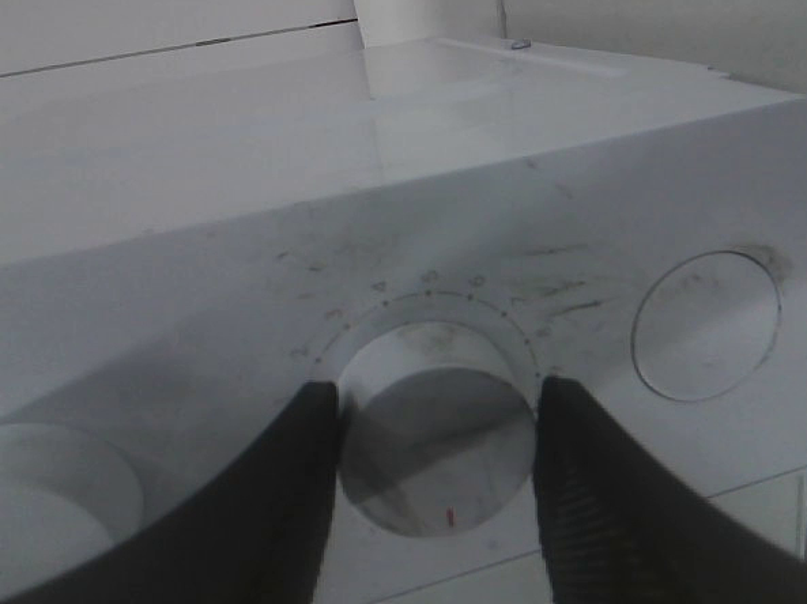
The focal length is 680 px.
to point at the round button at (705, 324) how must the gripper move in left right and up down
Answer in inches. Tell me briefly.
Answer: Approximately 2.3 inches to the right and 0.1 inches up.
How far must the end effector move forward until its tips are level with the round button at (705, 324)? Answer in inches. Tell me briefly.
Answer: Estimated 1.2 inches.
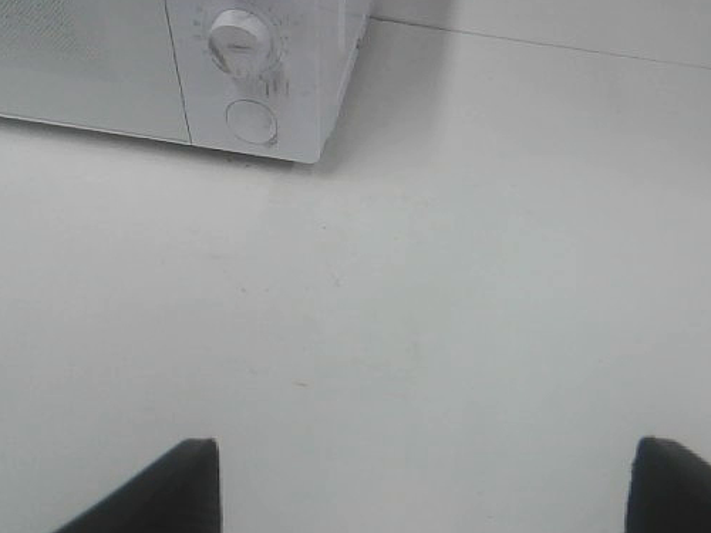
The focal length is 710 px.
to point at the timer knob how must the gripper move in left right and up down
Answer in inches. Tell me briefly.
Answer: Approximately 4.1 inches to the left and 2.7 inches up.
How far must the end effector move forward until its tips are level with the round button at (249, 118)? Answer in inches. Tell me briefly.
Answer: Estimated 16.0 inches.
